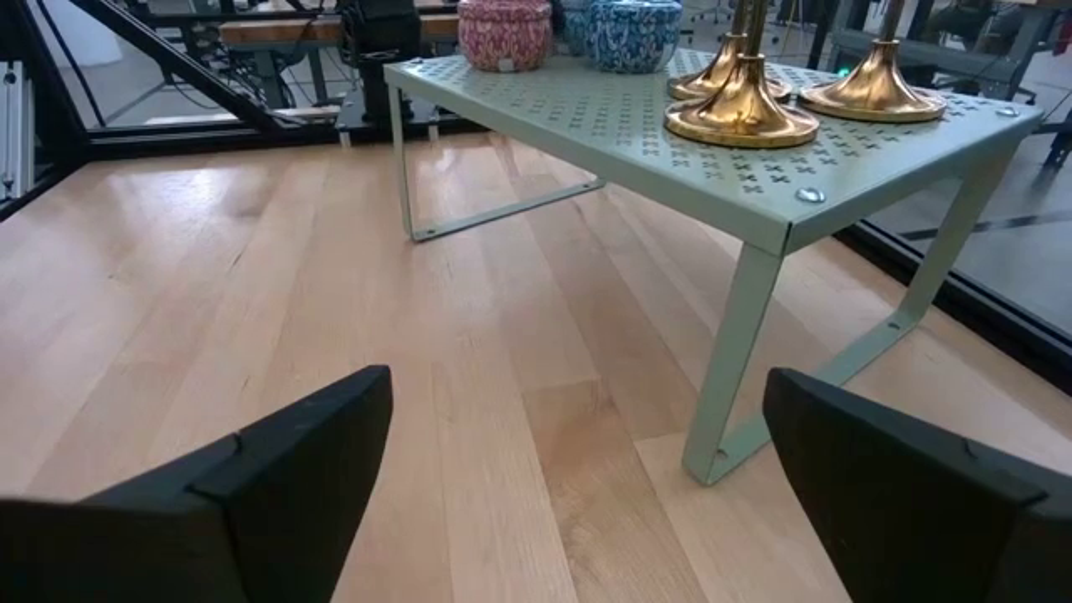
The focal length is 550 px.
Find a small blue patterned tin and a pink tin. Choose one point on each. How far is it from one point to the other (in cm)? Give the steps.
Small blue patterned tin: at (633, 25), depth ≈ 34.3 cm
Pink tin: at (505, 25), depth ≈ 34.8 cm
Difference across the image ≈ 8.2 cm
Depth difference = 34.8 - 34.3 = 0.5 cm
Straight-line distance = sqrt(difference across the image^2 + depth difference^2) = sqrt(8.2^2 + 0.5^2) = 8.2 cm
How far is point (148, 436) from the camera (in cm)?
27.3
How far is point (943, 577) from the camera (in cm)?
6.7
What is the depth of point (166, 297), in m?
0.384
